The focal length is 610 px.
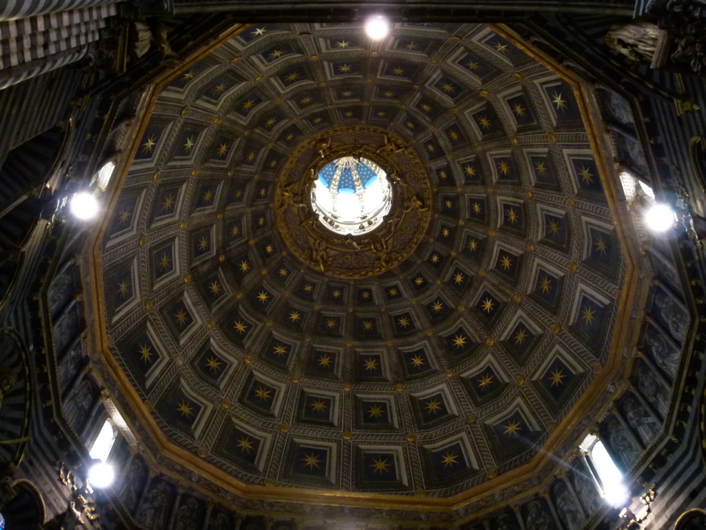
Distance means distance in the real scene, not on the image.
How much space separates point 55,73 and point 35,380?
27.0 ft

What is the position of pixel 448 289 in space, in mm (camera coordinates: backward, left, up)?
(-30078, -4721, -1210)

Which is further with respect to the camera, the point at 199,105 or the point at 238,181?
the point at 238,181

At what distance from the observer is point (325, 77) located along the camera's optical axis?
25531mm

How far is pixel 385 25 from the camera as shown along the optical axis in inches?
636

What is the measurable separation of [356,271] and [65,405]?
55.3ft

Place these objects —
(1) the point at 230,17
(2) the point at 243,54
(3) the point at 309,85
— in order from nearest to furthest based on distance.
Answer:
(1) the point at 230,17 → (2) the point at 243,54 → (3) the point at 309,85

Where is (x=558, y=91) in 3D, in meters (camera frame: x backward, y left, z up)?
(-21.67, -7.31, 6.18)

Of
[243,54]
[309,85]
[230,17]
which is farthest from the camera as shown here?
[309,85]

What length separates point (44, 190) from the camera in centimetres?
1373

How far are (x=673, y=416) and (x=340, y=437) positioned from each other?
13889mm

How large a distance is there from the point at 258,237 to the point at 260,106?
692cm

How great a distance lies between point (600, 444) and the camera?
2112 cm

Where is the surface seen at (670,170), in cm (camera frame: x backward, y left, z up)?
(-1512, -789, 236)

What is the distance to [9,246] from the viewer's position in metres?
13.3

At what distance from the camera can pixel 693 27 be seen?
1112cm

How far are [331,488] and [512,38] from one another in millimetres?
17880

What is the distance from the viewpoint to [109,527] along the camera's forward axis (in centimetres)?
1803

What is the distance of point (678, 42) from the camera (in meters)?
11.6

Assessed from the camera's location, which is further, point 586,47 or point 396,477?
point 396,477

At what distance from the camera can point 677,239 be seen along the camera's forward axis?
1597 centimetres

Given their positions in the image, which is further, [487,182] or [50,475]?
[487,182]

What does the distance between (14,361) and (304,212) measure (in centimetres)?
1806
